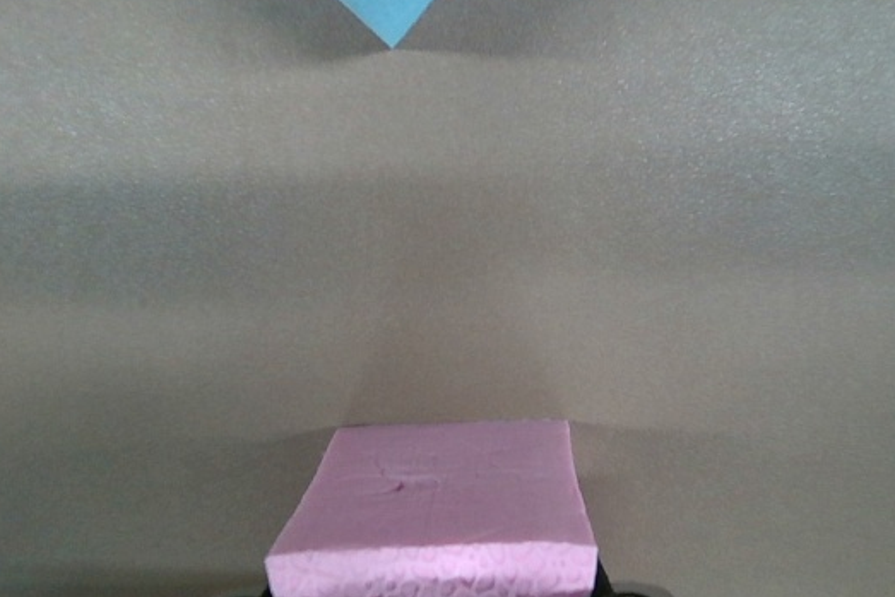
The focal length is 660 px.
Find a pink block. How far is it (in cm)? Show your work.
Position in the image: (432, 563)
Edges: (268, 573), (594, 564)
Size in the image = sqrt((594 - 268)^2 + (573 - 564)^2) = 326 px
Real size ≈ 5.8 cm
Distance from the camera = focal length * real size / size in the image = 660 * 5.8 / 326 = 11.7 cm
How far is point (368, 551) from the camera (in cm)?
11.5
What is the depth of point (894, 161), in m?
0.160
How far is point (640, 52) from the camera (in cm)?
15.5
